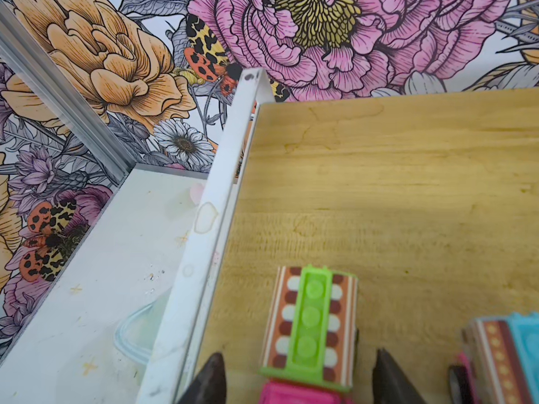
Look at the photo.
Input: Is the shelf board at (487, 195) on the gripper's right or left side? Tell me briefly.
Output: Looks like right.
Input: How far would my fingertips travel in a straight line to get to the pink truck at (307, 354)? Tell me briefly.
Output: I estimate 2.2 centimetres.
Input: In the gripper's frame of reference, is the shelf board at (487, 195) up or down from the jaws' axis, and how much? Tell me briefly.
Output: The gripper should go 2.5 centimetres up.
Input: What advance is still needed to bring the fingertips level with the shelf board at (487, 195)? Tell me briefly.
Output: 5.6 centimetres.
